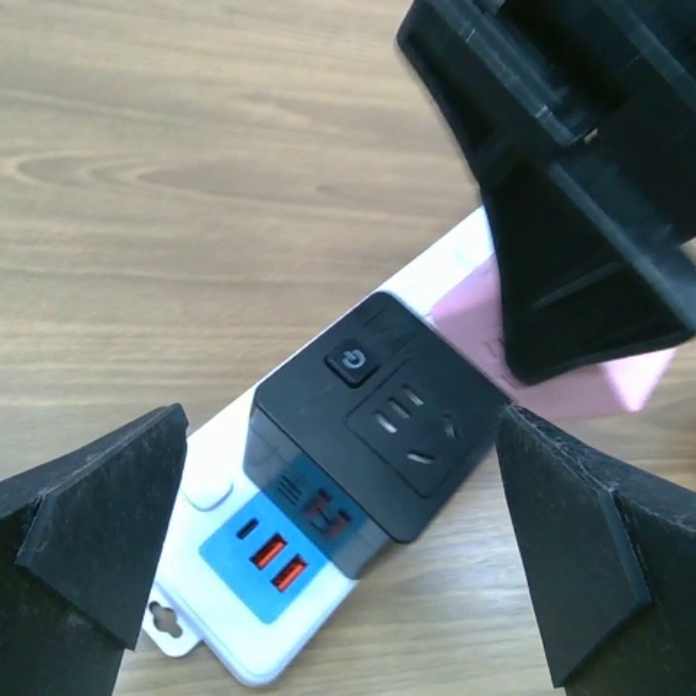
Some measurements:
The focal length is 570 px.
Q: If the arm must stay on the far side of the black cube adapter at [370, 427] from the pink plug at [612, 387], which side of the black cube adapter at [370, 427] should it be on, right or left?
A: left
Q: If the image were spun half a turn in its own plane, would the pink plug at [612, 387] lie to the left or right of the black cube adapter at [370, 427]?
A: left
